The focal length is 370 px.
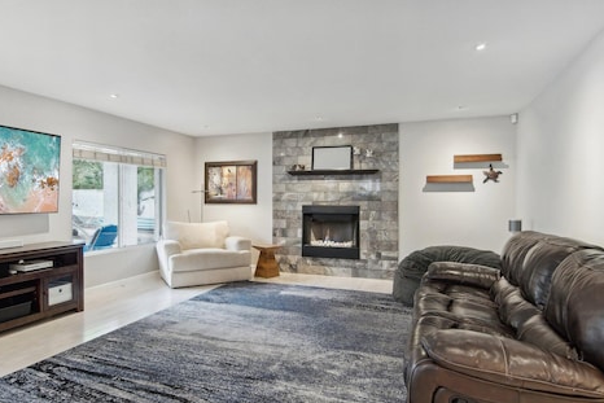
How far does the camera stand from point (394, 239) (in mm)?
5866

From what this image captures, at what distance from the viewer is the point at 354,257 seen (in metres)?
6.04

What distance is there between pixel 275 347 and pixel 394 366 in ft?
3.12

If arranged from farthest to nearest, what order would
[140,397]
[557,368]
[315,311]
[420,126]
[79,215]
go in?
[420,126] → [79,215] → [315,311] → [140,397] → [557,368]

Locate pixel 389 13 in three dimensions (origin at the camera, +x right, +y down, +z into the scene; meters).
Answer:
(0.54, -1.18, 2.37)

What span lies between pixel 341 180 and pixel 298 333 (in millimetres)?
3216

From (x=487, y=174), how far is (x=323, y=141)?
2.49m

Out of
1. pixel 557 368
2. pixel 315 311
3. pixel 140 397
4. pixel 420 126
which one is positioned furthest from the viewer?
pixel 420 126

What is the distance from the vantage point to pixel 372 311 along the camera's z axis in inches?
164

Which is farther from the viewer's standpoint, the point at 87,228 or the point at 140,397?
the point at 87,228

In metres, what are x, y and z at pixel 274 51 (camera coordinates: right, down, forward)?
(-0.23, -1.20, 2.95)

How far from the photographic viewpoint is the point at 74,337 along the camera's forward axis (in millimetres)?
3181

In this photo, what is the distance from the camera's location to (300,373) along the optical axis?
2628 mm

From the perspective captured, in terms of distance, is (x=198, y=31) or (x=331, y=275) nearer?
(x=198, y=31)

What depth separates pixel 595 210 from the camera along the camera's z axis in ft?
9.34

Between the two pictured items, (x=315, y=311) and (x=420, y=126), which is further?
(x=420, y=126)

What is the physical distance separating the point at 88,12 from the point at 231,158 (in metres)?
4.54

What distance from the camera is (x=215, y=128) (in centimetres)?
616

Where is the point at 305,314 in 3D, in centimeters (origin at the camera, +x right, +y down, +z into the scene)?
(2, 122, 402)

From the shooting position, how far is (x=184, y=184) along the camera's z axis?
21.9ft

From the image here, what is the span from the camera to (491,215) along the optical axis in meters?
5.47

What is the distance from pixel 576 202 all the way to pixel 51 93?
17.2 feet

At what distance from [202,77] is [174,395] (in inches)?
107
